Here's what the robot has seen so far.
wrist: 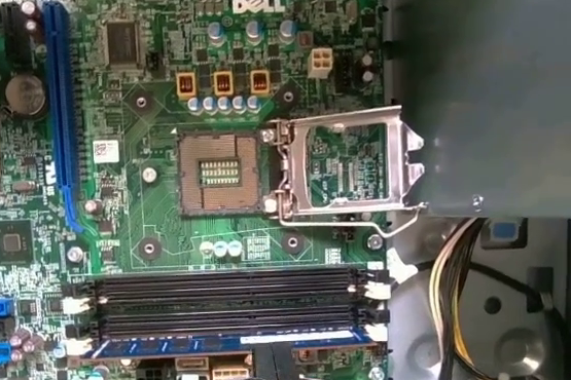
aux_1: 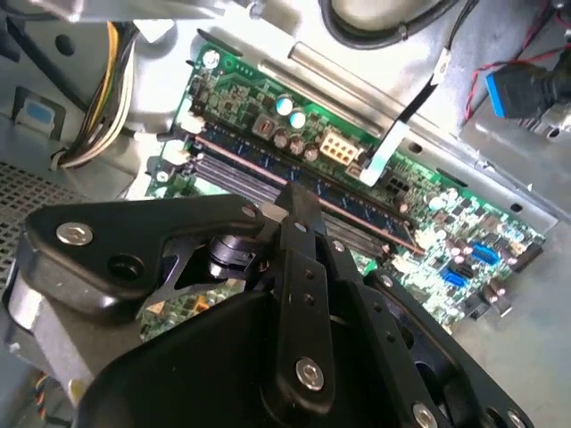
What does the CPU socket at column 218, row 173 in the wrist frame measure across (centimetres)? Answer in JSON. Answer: {"result_cm": 3.9}
